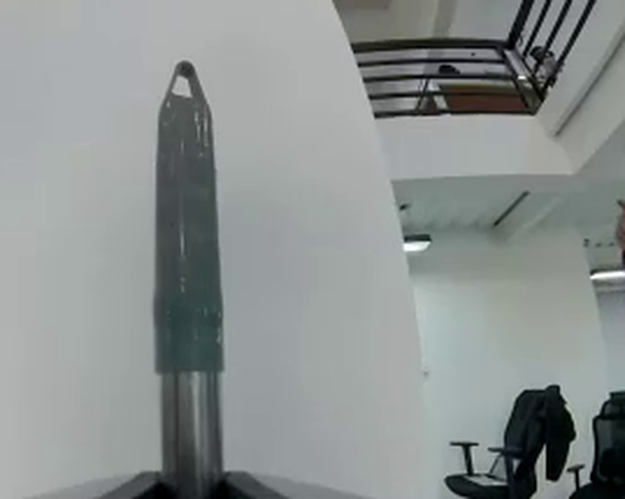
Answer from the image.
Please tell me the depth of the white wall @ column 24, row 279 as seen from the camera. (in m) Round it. 0.38 meters.
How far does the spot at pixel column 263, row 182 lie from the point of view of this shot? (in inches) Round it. 17 inches.
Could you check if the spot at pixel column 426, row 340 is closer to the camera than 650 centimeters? Yes.
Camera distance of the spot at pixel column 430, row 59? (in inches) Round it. 103 inches.
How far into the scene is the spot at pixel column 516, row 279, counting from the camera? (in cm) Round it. 331 centimeters.
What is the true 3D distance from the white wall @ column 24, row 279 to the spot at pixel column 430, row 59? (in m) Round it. 2.97 meters.
